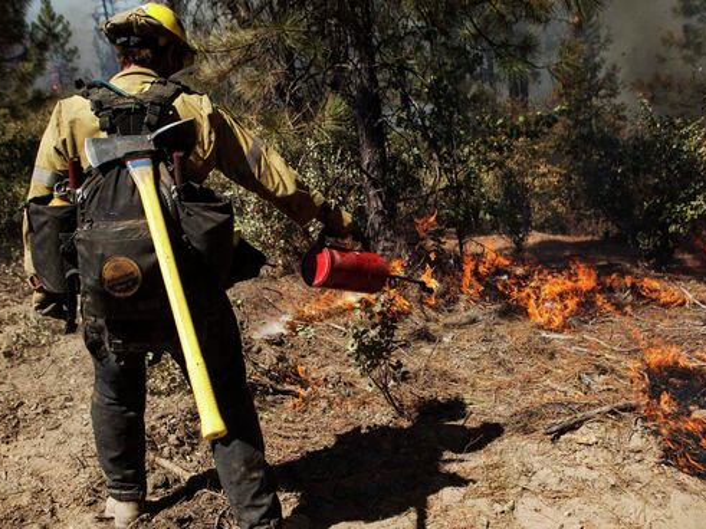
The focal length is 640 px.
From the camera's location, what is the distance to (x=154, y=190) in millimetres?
2040

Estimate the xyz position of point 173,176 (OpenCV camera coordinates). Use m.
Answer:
(-0.60, -0.30, 2.15)

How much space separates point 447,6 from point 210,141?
3489 mm

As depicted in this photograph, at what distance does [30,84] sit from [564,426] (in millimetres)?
9705

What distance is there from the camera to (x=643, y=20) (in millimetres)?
21261

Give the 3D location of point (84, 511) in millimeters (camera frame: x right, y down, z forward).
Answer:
(-1166, 1069, 2786)

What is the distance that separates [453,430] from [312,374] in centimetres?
106

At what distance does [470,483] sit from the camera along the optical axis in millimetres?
2815

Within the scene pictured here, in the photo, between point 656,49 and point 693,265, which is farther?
point 656,49

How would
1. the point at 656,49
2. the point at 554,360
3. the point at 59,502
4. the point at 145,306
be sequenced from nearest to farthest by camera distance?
the point at 145,306 → the point at 59,502 → the point at 554,360 → the point at 656,49

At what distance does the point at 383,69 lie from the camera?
5.84m

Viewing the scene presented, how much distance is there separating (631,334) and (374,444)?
2.47 metres

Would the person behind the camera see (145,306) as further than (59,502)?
No

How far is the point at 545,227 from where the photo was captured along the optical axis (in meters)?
11.4

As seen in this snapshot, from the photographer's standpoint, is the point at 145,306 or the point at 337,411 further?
the point at 337,411

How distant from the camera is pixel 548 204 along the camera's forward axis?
36.8 feet

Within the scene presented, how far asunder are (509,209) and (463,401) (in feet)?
15.7

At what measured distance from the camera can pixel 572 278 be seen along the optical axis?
6178 millimetres

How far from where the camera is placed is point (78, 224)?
218cm

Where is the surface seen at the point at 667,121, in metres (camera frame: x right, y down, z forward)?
(3.49, -1.59, 7.14)

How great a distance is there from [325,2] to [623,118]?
24.2ft

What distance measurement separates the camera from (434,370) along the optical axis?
13.4 ft

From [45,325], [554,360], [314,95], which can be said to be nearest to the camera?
[554,360]
